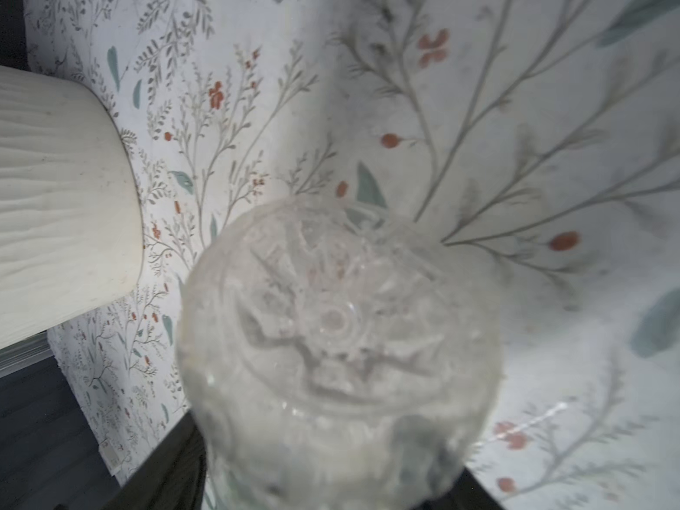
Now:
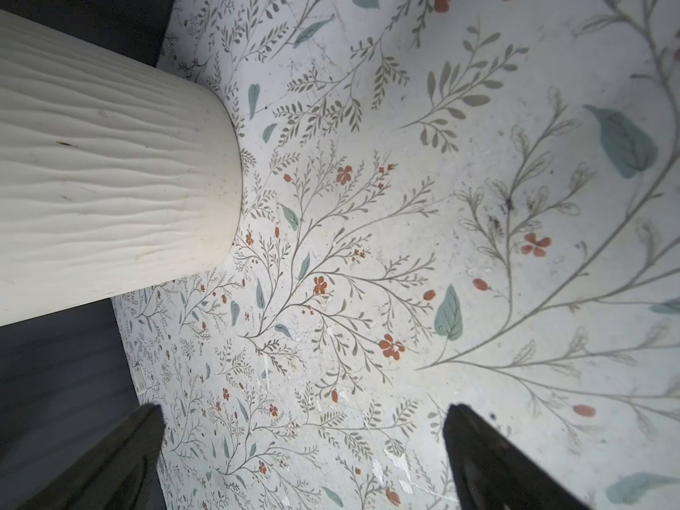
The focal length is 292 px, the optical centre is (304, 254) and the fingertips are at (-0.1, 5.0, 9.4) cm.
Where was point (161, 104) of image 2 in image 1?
out of view
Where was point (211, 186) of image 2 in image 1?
[84, 176]
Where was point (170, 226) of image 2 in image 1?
[35, 232]
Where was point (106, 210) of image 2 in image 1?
out of view
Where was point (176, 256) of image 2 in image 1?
[62, 272]
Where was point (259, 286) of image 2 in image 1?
[180, 282]
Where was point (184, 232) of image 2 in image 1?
[61, 237]
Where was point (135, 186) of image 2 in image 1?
out of view
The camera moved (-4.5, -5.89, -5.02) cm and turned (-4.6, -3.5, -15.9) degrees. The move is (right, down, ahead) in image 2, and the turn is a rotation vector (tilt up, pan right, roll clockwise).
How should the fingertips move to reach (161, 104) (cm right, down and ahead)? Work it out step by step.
Same point in image 1: out of view, so can't triangulate
Depth: about 25.8 cm
Right of the camera: about -12.6 cm
Down from the camera: about -12.4 cm
From the fingertips = (right, down, depth) - fingertips = (-12.6, -12.4, 25.8) - (-0.1, 5.0, 9.4) = (-12.5, -17.4, 16.4) cm
Between the fingers? no
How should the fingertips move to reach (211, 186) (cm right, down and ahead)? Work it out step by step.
Same point in image 1: (84, 176)
Lens distortion: small
With the camera's turn undone = (84, 176) rotated by (4.6, 3.5, 15.9) degrees = (136, 99)
Shift in y = 99 - 186 = -87 px
Pixels from centre = 99 - 254 = -155 px
Depth = (focal length * move down - pixels from centre * move ahead) / shift = (292 * (-5.89) - (-155) * (-5.02)) / (-87) = (-1719.88 - 778.1) / (-87) = -2497.98 / (-87) = 28.7 cm
Right of the camera: about -9.2 cm
Down from the camera: about -6.3 cm
From the fingertips = (right, down, depth) - fingertips = (-9.2, -6.3, 28.7) - (-0.1, 5.0, 9.4) = (-9.1, -11.3, 19.3) cm
Between the fingers? no
